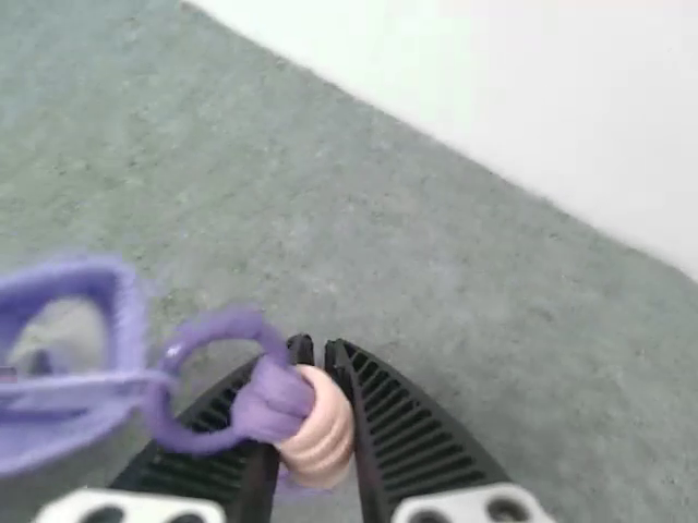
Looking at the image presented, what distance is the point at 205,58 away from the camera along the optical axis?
14.69 inches

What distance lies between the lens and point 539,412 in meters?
0.293

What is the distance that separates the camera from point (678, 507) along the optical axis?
0.283 m

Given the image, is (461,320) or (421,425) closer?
(421,425)

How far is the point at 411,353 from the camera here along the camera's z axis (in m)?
0.293

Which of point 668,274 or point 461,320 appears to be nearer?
point 461,320

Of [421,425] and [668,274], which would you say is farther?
[668,274]

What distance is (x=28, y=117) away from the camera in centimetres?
31.4

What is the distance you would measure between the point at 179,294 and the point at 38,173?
11.7 cm

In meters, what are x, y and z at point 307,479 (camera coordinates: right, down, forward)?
(-0.010, 0.043, 0.097)

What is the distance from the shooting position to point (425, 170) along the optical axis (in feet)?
1.206

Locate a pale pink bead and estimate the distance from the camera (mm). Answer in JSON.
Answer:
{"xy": [322, 436], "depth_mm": 92}

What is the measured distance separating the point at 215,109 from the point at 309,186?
0.297ft

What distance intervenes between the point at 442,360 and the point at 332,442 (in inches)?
8.32

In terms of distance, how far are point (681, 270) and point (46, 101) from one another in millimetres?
466

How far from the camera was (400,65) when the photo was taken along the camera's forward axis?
357 mm

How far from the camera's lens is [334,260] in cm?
31.3

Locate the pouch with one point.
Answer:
(65, 360)

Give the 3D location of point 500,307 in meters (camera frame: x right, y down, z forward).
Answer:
(0.092, 0.030, 0.323)
